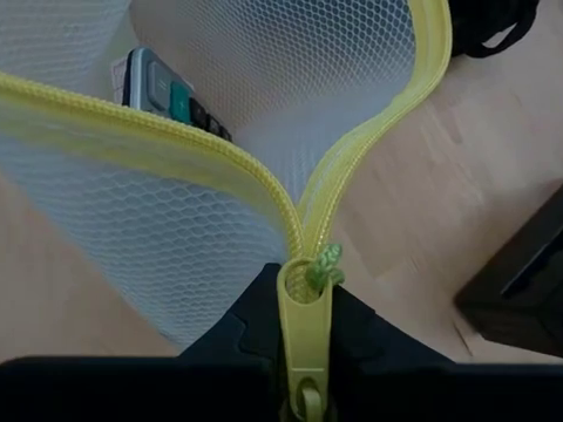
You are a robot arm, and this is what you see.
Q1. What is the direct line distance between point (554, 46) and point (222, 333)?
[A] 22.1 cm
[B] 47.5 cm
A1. [B] 47.5 cm

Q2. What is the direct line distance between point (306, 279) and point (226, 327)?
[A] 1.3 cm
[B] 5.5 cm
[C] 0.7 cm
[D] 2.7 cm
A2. [D] 2.7 cm

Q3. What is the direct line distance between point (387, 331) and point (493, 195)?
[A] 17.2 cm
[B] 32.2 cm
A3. [B] 32.2 cm

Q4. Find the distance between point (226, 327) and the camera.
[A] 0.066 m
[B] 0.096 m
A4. [A] 0.066 m

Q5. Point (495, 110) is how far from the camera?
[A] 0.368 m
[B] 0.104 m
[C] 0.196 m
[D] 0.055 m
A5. [A] 0.368 m

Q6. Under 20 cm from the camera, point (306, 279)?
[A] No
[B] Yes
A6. [B] Yes

